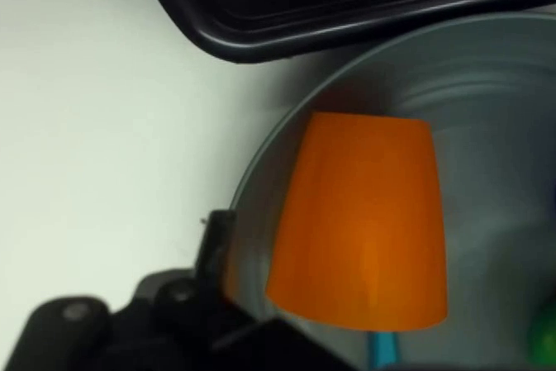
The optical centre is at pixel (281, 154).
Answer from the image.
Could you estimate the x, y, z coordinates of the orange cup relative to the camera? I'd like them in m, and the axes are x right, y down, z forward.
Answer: (0.032, 0.025, 0.230)
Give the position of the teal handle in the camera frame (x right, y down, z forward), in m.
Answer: (0.054, 0.102, 0.317)
